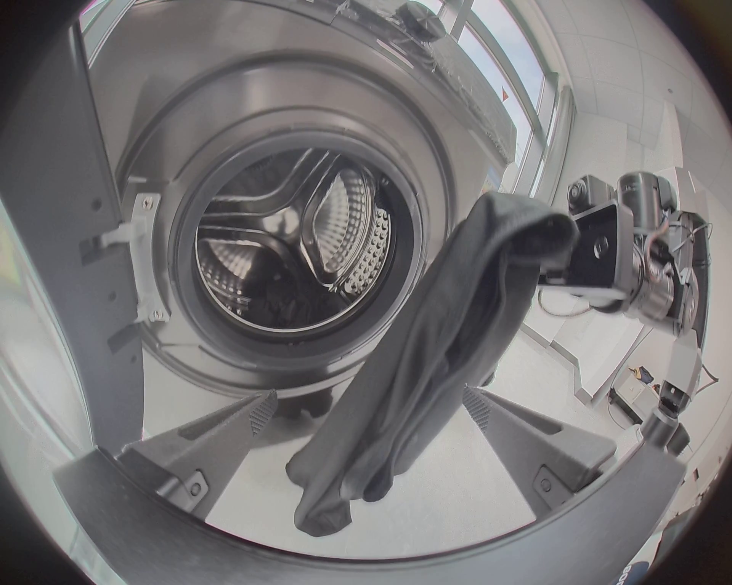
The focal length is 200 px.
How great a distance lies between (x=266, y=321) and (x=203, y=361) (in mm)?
182

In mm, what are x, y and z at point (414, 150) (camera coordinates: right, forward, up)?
(59, 203, 171)

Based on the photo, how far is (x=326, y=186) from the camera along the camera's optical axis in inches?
17.46

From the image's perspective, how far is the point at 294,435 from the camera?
15.56 inches

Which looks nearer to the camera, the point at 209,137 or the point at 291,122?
the point at 209,137

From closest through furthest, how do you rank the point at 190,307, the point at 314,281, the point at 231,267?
the point at 190,307, the point at 231,267, the point at 314,281

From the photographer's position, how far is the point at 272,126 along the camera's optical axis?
0.13 m

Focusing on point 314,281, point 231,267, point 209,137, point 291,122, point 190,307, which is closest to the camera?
point 209,137

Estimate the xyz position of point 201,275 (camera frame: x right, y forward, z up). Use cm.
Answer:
(-19.9, 19.8, 2.0)

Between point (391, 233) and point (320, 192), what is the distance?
0.23m

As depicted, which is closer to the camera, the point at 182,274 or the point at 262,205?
the point at 182,274

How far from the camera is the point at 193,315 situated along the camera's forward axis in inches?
6.68

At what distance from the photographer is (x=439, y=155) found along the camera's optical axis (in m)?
0.22

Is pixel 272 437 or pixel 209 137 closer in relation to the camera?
pixel 209 137

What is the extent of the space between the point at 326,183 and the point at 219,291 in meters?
0.37

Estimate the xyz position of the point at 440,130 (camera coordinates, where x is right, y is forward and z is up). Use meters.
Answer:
(0.094, 0.194, 0.202)

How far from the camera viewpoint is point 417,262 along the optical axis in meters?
0.30

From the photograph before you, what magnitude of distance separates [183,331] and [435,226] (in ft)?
1.20

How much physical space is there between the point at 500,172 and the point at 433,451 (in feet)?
2.48

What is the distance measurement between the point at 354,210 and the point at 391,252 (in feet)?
0.84

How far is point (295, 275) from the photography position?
521 mm

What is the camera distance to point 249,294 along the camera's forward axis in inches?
18.82

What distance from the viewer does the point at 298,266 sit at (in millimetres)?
510
